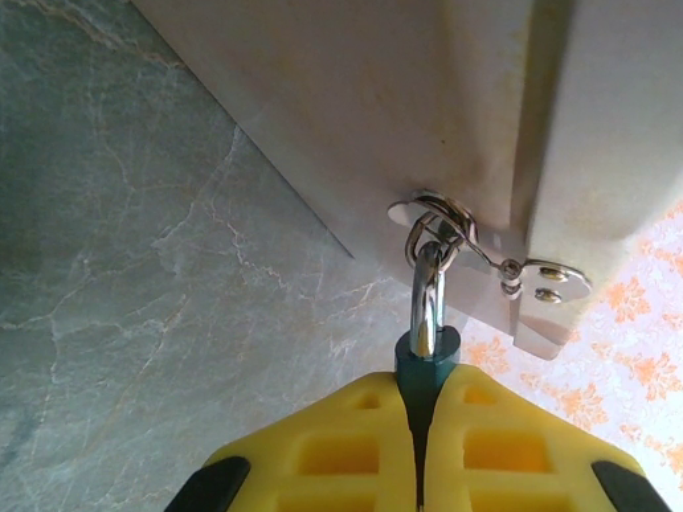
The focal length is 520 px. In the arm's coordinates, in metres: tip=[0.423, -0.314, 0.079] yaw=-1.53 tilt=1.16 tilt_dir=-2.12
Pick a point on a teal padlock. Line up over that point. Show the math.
Teal padlock: pixel (428, 353)
Where the gripper would land: (155, 258)
Gap right in the picture ≈ 0.005 m
Gap up in the picture ≈ 0.010 m (measured in the arm's xy plane; from this camera angle, the point appears below the landing spot)
Picture right, in the arm's axes = (cos(yaw), sin(yaw)) = (cos(-1.53), sin(-1.53)) = (0.041, -0.999)
Picture up, in the arm's axes = (-sin(yaw), cos(yaw)) = (0.999, 0.041)
Move = gap right × picture right + gap up × picture up = 0.005 × (0.041, -0.999) + 0.010 × (0.999, 0.041) = (0.010, -0.005) m
Goal = tip + move = (0.423, -0.314) + (0.010, -0.005) = (0.433, -0.319) m
Length of the move = √(0.010² + (-0.005)²) = 0.011 m
Lined up before moving (within 0.02 m)? 0.011 < 0.02, so yes
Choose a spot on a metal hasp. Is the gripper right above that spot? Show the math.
Metal hasp: pixel (445, 222)
Where the gripper would land: (155, 258)
Gap right in the picture ≈ 0.028 m
Gap up in the picture ≈ 0.015 m
Picture right, in the arm's axes = (cos(yaw), sin(yaw)) = (cos(-1.53), sin(-1.53)) = (0.041, -0.999)
Picture up, in the arm's axes = (-sin(yaw), cos(yaw)) = (0.999, 0.041)
Move = gap right × picture right + gap up × picture up = 0.028 × (0.041, -0.999) + 0.015 × (0.999, 0.041) = (0.016, -0.027) m
Goal = tip + move = (0.423, -0.314) + (0.016, -0.027) = (0.439, -0.341) m
Length of the move = √(0.016² + (-0.027)²) = 0.031 m
Lined up (within 0.02 m)? 0.031 ≥ 0.02, so no
